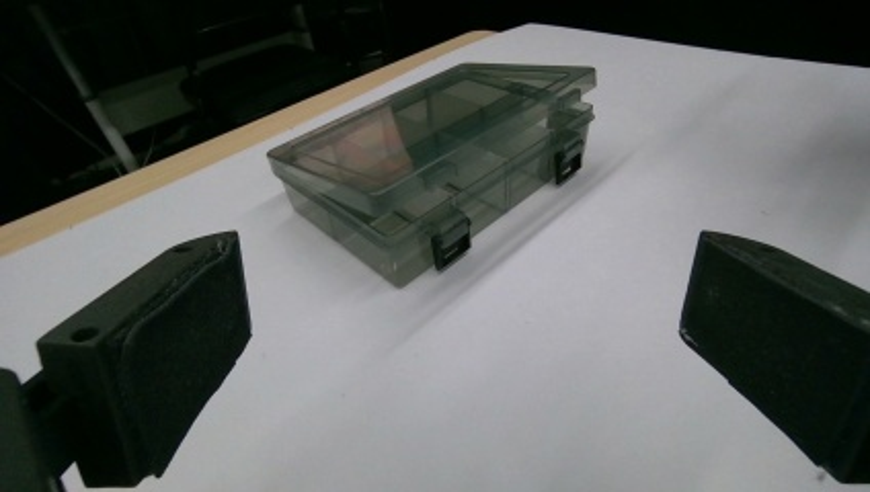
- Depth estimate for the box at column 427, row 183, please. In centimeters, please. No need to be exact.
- 25 cm from the camera.
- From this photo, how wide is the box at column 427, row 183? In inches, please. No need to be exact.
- It measures about 8 in.
